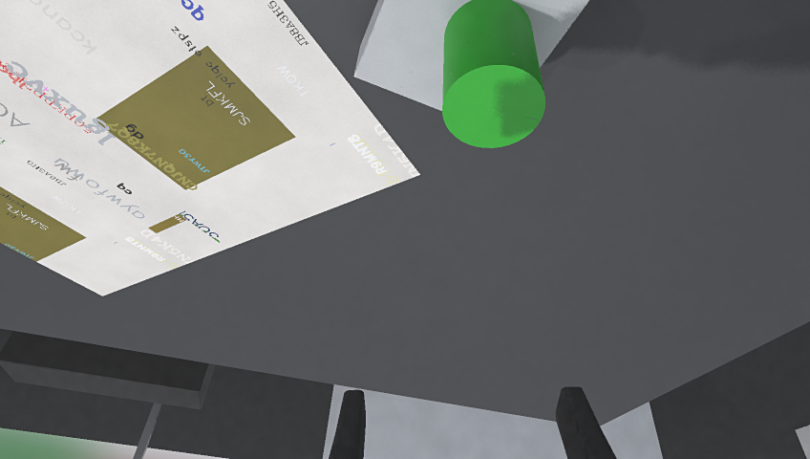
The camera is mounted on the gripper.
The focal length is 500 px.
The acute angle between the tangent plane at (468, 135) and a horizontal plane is 0°.
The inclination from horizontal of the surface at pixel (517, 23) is 90°.
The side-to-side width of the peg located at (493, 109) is 3 centimetres.
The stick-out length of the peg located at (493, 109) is 4 centimetres.
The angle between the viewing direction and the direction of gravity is 51°.
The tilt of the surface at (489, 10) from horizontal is 90°.
